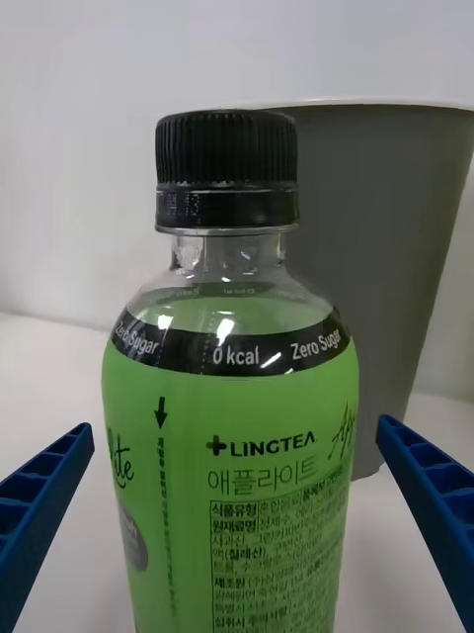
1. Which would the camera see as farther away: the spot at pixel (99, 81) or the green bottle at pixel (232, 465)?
spot at pixel (99, 81)
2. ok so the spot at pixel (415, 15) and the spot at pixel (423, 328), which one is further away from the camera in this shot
spot at pixel (415, 15)
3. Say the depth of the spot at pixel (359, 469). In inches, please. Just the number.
10.5
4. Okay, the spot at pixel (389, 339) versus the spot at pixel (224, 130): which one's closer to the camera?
spot at pixel (224, 130)
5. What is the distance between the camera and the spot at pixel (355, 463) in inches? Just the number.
10.4
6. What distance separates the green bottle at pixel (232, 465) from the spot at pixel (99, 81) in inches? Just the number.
18.5
